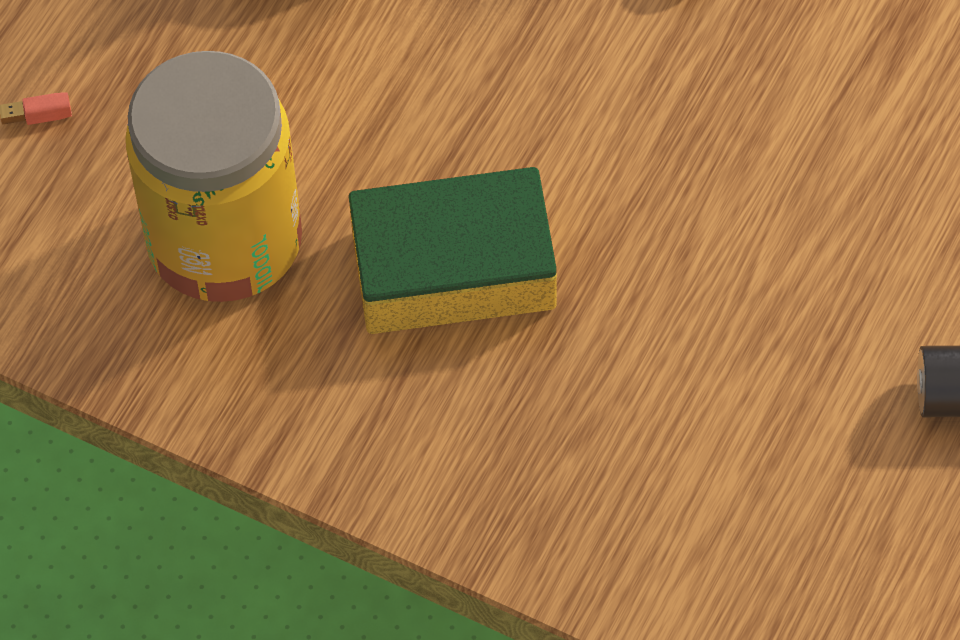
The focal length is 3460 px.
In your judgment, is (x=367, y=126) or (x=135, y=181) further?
(x=367, y=126)

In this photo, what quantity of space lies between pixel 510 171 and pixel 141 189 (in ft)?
0.582

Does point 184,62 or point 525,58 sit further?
point 525,58

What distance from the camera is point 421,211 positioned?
5.317 feet

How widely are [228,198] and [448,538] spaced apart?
184mm

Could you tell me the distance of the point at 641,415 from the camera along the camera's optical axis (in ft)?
5.270

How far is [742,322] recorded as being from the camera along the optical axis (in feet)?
5.347

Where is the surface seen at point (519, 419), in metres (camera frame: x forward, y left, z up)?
(1.607, -0.018, -0.046)

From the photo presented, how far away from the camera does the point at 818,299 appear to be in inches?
64.37

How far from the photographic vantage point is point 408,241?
161.3 centimetres

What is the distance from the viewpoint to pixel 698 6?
1.720 meters

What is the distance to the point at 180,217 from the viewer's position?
1.572 metres

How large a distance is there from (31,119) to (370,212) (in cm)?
18.7

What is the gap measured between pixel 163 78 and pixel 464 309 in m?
0.180

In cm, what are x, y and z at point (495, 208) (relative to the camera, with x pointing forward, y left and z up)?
(162.0, -0.7, 5.2)

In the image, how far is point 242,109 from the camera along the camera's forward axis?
156.1cm
